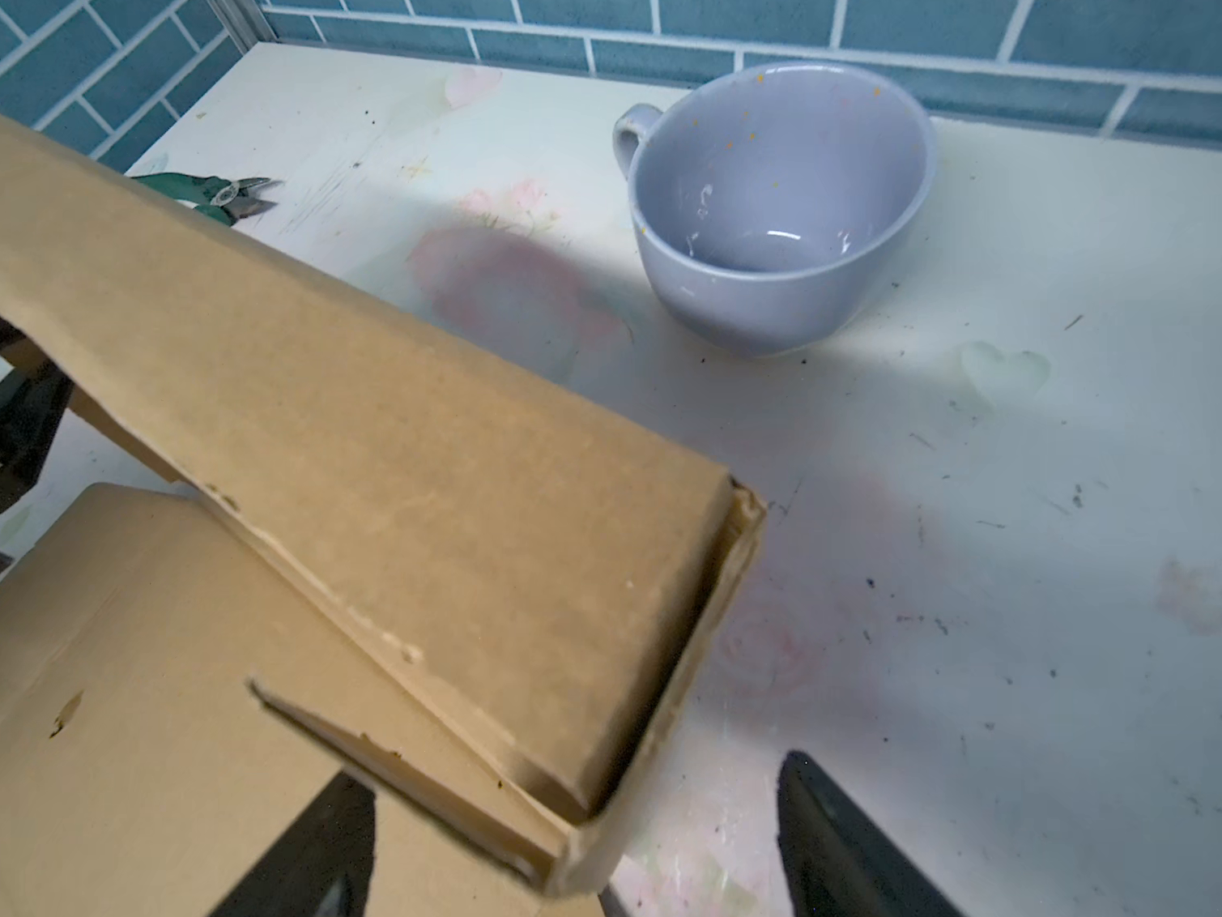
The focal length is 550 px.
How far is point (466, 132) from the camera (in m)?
0.430
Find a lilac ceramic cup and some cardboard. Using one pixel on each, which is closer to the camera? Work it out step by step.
Lilac ceramic cup: pixel (778, 173), depth ≈ 27.6 cm
Cardboard: pixel (130, 784), depth ≈ 25.0 cm
Comparison: 25.0 < 27.6
Answer: cardboard
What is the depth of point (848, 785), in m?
0.195
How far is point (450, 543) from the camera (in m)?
0.094
